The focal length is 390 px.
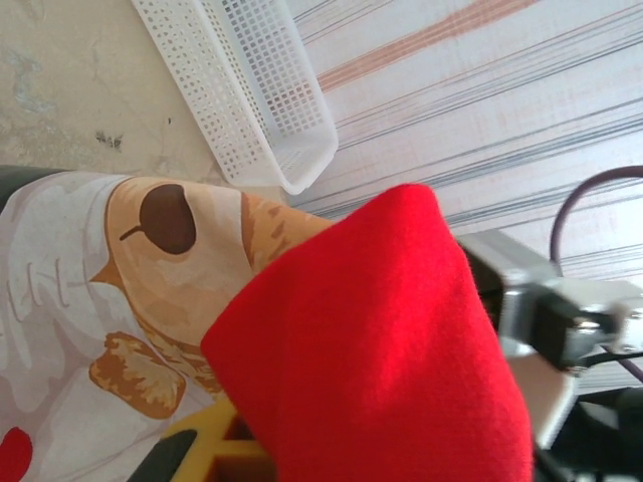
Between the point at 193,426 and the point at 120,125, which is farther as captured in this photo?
the point at 120,125

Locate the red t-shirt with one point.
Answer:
(382, 341)

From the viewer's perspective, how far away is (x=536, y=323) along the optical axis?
145 mm

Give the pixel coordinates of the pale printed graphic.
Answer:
(151, 271)

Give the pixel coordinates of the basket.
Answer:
(251,90)

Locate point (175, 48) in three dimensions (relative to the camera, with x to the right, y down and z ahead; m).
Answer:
(-0.172, -0.230, 0.471)

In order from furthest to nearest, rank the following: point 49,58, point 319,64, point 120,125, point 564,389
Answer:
point 319,64 > point 120,125 > point 49,58 > point 564,389

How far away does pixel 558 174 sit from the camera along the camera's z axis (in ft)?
1.982

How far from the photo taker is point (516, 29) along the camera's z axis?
1.873ft

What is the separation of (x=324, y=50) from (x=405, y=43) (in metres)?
0.140

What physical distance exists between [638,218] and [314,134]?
523mm

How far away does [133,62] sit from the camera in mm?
455

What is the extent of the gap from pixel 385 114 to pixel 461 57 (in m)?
0.145

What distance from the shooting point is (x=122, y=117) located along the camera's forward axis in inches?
16.69

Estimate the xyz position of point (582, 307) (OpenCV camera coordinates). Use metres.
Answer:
(0.096, 0.025, 0.140)

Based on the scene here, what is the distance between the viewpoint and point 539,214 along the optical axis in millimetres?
629

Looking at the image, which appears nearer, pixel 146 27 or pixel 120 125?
pixel 120 125

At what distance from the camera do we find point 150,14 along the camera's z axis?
1.518 ft

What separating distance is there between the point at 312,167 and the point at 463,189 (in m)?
0.266

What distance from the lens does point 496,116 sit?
613 mm
